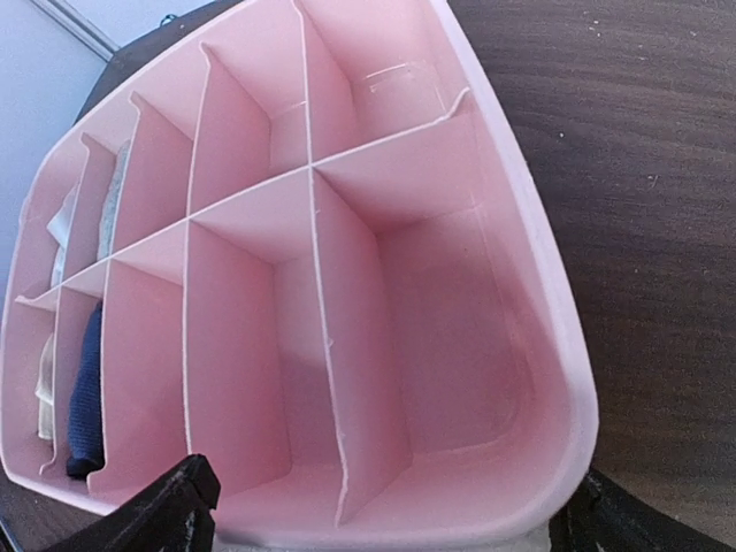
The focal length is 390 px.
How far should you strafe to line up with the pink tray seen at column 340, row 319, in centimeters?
1.3 cm to the left
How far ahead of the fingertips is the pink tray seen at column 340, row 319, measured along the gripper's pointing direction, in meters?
about 0.049 m
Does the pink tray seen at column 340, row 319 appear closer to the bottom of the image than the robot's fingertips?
no
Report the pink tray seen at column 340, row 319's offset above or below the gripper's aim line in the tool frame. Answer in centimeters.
2.2 cm up
